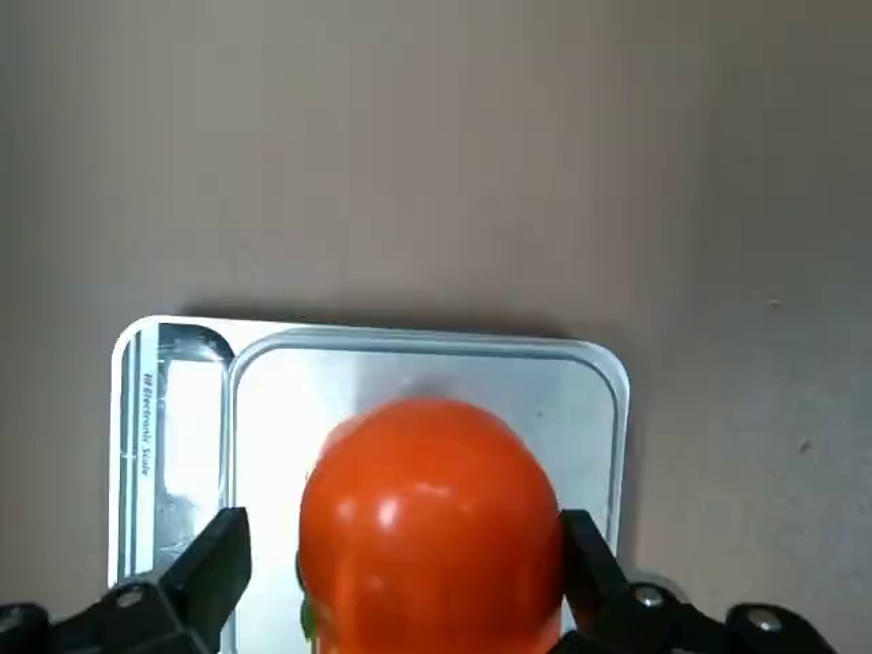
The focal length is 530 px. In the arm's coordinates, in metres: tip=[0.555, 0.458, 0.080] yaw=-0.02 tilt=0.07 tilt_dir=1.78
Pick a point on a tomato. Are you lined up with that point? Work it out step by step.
Tomato: at (429, 532)
Where the gripper would land: (408, 513)
Offset right in the picture ≈ 0.008 m
Offset up in the picture ≈ 0.011 m (measured parallel to the ground, though from here the point appears below the landing spot)
Picture right, in the arm's axes = (cos(yaw), sin(yaw)) = (cos(-0.02), sin(-0.02)) = (1.000, -0.020)
Picture up, in the arm's axes = (-sin(yaw), cos(yaw)) = (0.020, 1.000)
Move = offset right × picture right + offset up × picture up = 0.008 × (1.000, -0.020) + 0.011 × (0.020, 1.000) = (0.008, 0.011) m
New position = tip + move = (0.555, 0.458) + (0.008, 0.011) = (0.563, 0.469) m
Length of the move = √(0.008² + 0.011²) = 0.014 m
Lined up (within 0.02 m)? 0.014 < 0.02, so yes
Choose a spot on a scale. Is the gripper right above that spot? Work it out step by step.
Scale: at (278, 423)
Where the gripper would land: (408, 513)
Offset right in the picture ≈ -0.050 m
Offset up in the picture ≈ 0.018 m
Picture right, in the arm's axes = (cos(yaw), sin(yaw)) = (cos(-0.02), sin(-0.02)) = (1.000, -0.020)
Picture up, in the arm's axes = (-sin(yaw), cos(yaw)) = (0.020, 1.000)
Move = offset right × picture right + offset up × picture up = -0.050 × (1.000, -0.020) + 0.018 × (0.020, 1.000) = (-0.050, 0.019) m
New position = tip + move = (0.555, 0.458) + (-0.050, 0.019) = (0.505, 0.477) m
Length of the move = √((-0.050)² + 0.019²) = 0.053 m
Lined up (within 0.02 m)? 0.053 ≥ 0.02, so no
